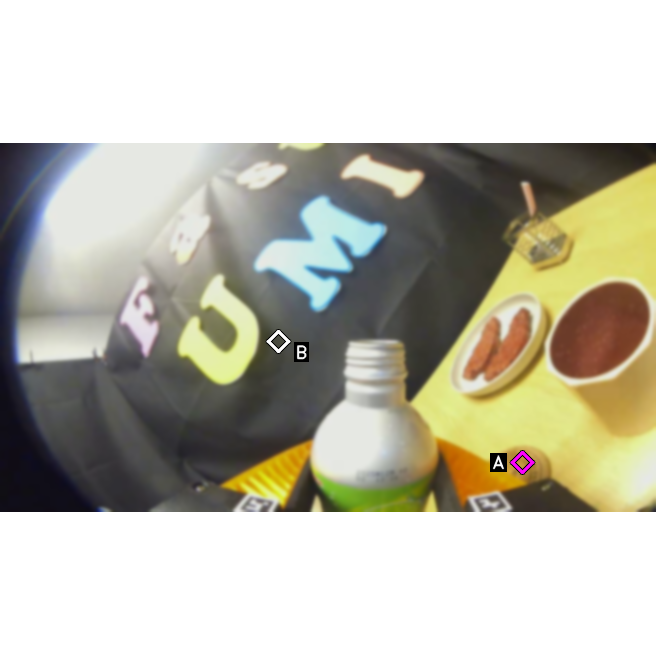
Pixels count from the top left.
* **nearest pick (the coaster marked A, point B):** the coaster marked A
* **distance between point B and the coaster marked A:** 58 cm
